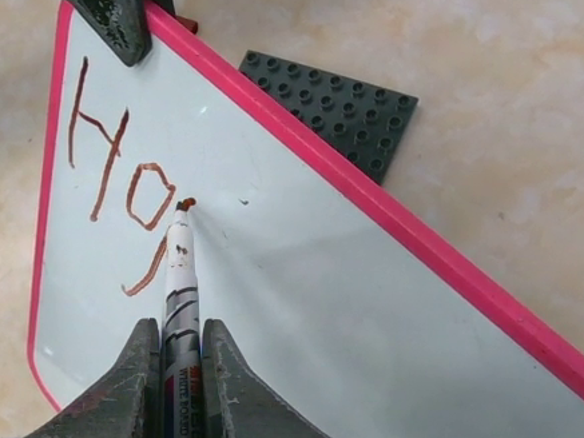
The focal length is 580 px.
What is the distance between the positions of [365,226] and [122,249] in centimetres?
11.8

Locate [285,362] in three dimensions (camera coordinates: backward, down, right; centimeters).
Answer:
(-18.2, 4.5, -0.3)

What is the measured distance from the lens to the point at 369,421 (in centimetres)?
16.7

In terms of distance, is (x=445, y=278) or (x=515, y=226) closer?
(x=445, y=278)

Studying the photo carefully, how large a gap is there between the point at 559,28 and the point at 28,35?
403mm

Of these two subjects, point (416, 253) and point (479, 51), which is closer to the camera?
point (416, 253)

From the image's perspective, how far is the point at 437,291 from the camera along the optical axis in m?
0.141

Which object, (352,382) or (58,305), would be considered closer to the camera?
(352,382)

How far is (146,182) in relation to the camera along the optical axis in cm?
20.0

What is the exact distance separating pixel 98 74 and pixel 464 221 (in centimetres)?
26.4

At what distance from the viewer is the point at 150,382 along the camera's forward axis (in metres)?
0.098

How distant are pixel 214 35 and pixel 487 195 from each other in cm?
23.0

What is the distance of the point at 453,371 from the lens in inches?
5.74

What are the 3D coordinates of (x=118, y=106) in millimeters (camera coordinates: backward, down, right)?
(-195, -39, -60)

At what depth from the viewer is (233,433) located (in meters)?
0.075

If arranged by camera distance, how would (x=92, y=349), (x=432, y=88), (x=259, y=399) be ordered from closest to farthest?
(x=259, y=399) → (x=92, y=349) → (x=432, y=88)

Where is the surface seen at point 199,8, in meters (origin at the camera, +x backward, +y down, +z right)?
(-0.460, -0.166, -0.074)

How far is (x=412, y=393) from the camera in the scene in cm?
15.5

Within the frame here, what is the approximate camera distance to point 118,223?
223 millimetres

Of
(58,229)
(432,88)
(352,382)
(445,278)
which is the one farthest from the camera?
(432,88)

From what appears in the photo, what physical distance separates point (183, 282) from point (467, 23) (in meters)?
0.352

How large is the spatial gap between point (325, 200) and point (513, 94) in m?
0.300

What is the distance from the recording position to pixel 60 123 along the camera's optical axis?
0.222 meters
